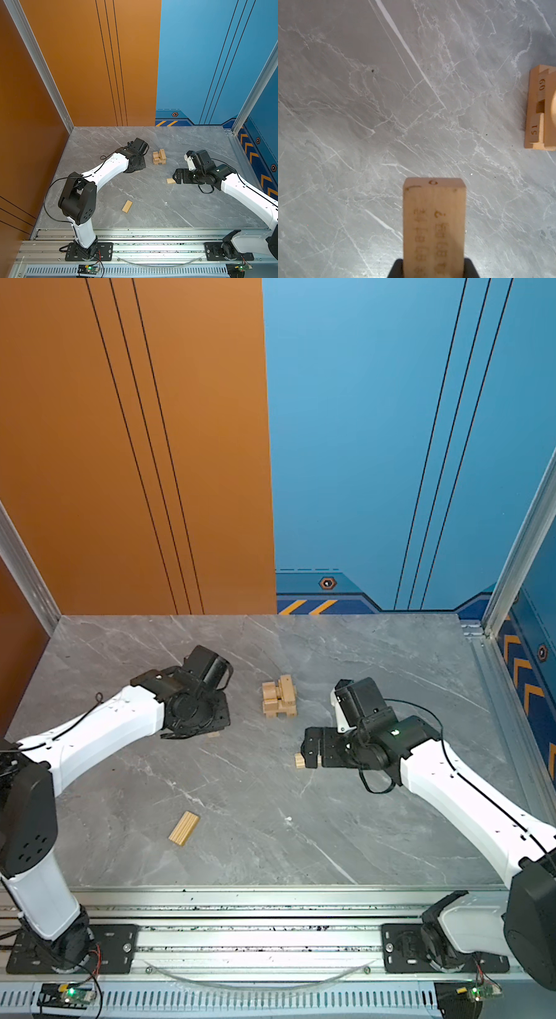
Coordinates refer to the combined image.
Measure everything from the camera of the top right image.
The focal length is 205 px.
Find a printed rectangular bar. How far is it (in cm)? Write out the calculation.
Position in the image: (434, 221)
Endpoints: (403, 258), (463, 258)
Apparent size = 463 − 403 = 60 px
Physical size ≈ 2.4 cm
Distance from the camera = focal length × physical size / apparent size = 205 × 2.4 / 60 = 8.2 cm
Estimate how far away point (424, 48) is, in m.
0.192
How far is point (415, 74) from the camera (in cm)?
19.1
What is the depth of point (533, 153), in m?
0.210
